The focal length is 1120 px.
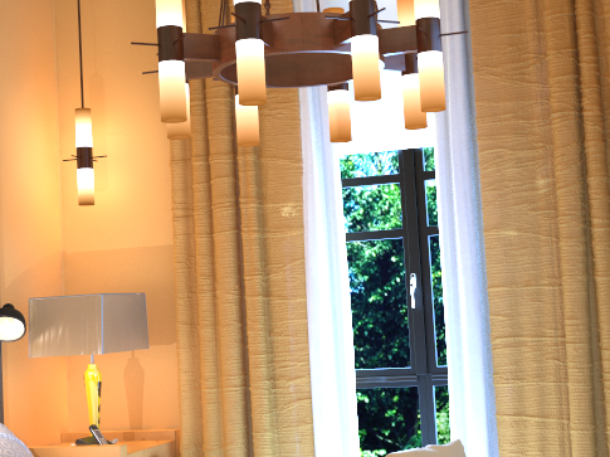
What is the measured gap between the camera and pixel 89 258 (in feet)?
20.8

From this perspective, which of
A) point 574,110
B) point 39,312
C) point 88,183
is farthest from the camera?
point 88,183

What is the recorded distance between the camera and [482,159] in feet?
18.1

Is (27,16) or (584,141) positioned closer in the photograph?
(584,141)

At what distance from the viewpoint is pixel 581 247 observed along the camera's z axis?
526cm

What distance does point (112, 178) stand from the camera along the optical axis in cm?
633

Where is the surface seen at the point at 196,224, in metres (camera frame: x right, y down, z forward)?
(-0.57, -0.02, 5.91)

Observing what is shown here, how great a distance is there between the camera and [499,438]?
5.44 meters

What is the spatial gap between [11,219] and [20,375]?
0.82 meters

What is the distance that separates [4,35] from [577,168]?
3.09 metres

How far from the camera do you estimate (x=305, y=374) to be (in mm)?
5756

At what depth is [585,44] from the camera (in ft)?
17.4

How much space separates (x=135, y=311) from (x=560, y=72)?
2482 millimetres

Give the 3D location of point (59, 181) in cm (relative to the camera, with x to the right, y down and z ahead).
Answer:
(-140, -27, 644)

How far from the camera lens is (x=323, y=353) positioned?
18.7ft

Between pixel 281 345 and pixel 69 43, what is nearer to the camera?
pixel 281 345

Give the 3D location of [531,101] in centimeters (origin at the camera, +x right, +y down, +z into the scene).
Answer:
(111, -63, 545)

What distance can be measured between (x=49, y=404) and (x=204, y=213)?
1381 mm

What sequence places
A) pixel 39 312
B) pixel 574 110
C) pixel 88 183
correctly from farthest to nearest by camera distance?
pixel 88 183
pixel 39 312
pixel 574 110

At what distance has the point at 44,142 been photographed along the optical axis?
632 cm

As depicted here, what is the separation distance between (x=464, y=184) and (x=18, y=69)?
2.51 m

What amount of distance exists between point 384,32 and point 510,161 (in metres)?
1.78
